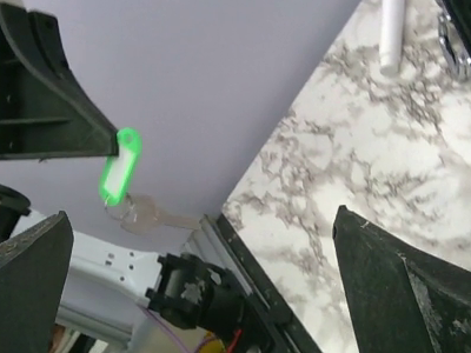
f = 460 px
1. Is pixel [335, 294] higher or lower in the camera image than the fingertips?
Lower.
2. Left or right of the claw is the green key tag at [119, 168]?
Left.
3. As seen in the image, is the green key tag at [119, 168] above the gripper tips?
Yes.
